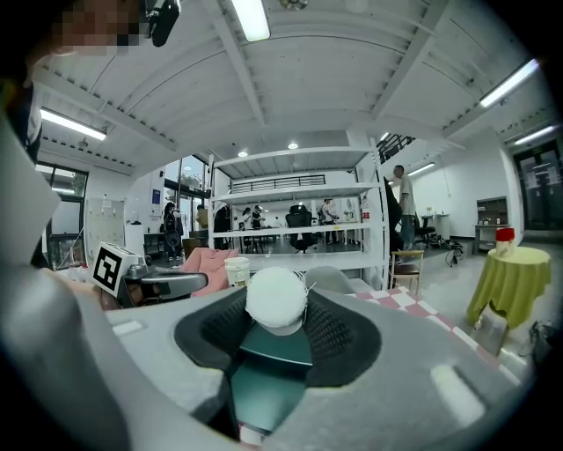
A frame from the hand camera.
Prompt: quick check: pixel x=181, y=207 or pixel x=260, y=299 closer to cam?
Response: Pixel x=260, y=299

Prompt: which of pixel x=353, y=151 and pixel x=365, y=296 does the camera see from farther away
Response: Pixel x=353, y=151

Prompt: How do pixel x=339, y=129 and pixel x=380, y=296 compare, which is closer to the camera?
Response: Pixel x=380, y=296

Prompt: Determine the distance from pixel x=181, y=207 to pixel x=365, y=296.
Response: Roughly 599.2 centimetres

Prompt: So how far away from us is pixel x=185, y=289 in this picture?
Response: Roughly 17.0 centimetres

Prompt: How far is pixel x=339, y=129 located from pixel x=380, y=296?
Response: Roughly 245.1 centimetres

Prompt: Compute the norm of the vector from pixel x=260, y=299 to pixel x=353, y=151.
Response: Roughly 169.2 centimetres

